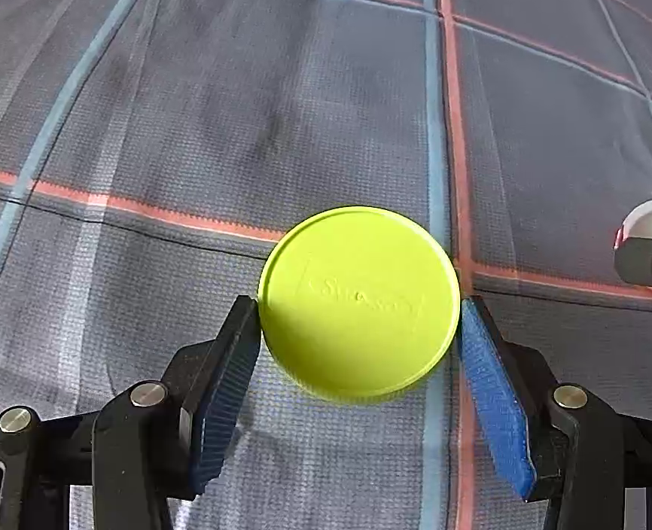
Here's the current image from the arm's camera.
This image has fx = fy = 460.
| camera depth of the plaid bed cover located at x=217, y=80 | 0.188 m. |
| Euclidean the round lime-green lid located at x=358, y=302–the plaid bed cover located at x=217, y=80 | 0.127 m. |
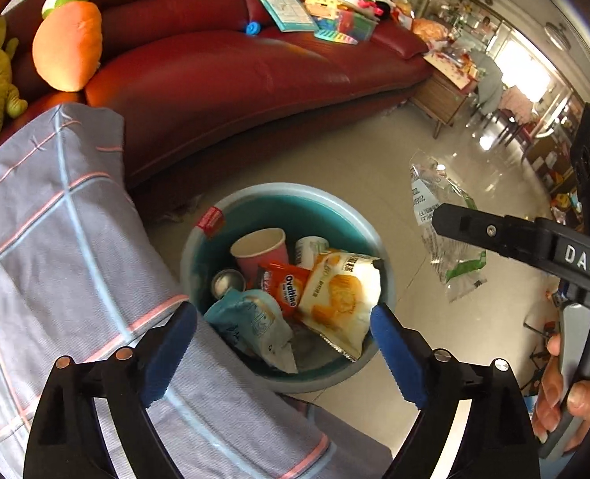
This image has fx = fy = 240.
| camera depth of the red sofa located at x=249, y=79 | 0.438 m. |
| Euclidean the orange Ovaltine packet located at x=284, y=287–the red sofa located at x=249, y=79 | 0.453 m. |
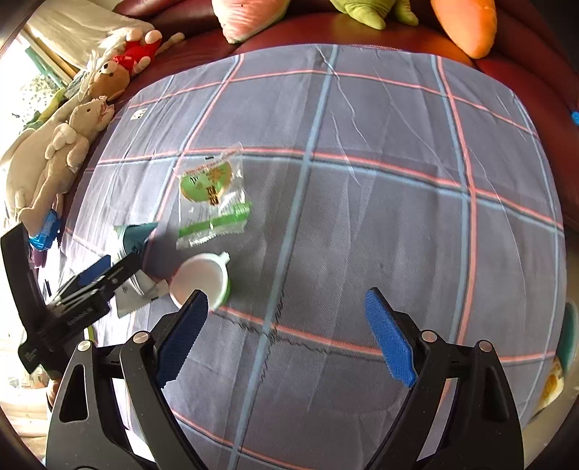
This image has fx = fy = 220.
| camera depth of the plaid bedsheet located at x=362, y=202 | 0.187 m. |
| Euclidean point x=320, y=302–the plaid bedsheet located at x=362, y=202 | 0.093 m. |
